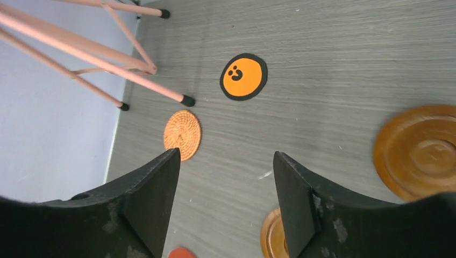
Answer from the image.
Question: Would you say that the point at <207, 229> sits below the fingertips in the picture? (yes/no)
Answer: yes

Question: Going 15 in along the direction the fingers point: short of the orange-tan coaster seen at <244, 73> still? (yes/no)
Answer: no

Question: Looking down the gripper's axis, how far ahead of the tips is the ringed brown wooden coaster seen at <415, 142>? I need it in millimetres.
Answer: 68

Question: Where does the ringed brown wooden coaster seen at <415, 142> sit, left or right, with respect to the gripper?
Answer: right

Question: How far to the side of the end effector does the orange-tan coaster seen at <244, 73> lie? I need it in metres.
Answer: right 0.027

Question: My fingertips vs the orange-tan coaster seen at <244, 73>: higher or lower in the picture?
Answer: lower

